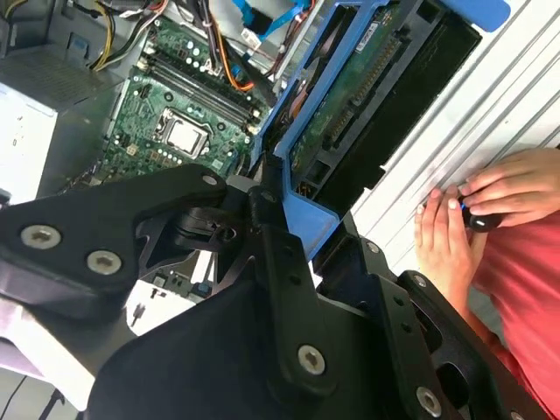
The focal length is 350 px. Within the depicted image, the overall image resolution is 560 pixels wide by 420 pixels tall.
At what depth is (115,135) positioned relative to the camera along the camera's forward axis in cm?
47.4

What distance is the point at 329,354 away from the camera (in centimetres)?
6.9

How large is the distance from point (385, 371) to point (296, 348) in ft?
0.08

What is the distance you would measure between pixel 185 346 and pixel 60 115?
0.34 metres

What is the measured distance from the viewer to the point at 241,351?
7.0 centimetres

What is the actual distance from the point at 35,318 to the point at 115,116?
456mm

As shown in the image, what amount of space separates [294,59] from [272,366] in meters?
0.35

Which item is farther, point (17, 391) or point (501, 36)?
point (17, 391)

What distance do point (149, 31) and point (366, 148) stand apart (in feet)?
1.24

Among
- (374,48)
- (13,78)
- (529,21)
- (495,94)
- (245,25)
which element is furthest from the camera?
(495,94)

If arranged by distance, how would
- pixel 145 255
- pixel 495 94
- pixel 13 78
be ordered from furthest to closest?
1. pixel 495 94
2. pixel 13 78
3. pixel 145 255

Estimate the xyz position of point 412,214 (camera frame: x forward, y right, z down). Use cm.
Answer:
(54.8, 21.2, 1.2)

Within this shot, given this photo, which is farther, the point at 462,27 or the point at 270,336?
the point at 462,27

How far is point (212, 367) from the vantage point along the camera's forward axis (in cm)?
6.5

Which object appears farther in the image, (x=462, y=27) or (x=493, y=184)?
(x=493, y=184)

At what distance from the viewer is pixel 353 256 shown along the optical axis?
0.13 metres

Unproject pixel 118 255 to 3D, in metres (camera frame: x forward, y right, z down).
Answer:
(0.072, -0.033, 0.010)

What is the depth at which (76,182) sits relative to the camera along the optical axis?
1.488 feet

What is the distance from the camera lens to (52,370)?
0.07m

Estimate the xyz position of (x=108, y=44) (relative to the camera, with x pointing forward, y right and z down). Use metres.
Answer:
(0.392, -0.194, -0.186)

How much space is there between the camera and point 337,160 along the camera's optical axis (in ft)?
0.44

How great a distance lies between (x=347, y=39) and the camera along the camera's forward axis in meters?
0.14

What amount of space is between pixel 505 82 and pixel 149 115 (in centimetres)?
46.5
